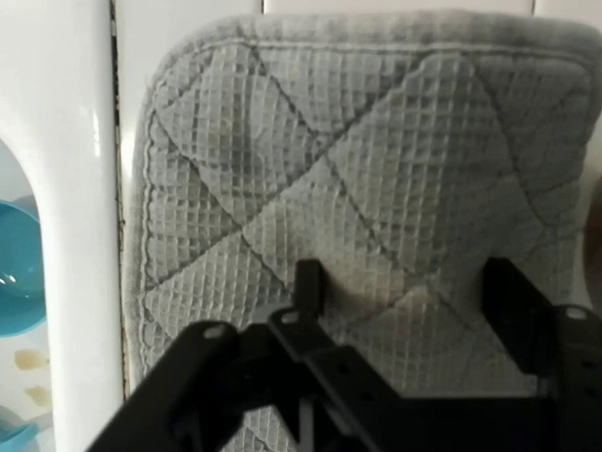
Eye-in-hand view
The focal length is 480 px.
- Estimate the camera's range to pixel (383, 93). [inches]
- ~4.9 inches
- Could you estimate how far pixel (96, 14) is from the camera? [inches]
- ~7.3 inches
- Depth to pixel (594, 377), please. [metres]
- ~0.090 metres
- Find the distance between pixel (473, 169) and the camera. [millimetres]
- ~134 millimetres
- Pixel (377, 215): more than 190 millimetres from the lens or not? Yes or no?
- No
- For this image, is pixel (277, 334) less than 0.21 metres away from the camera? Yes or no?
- Yes
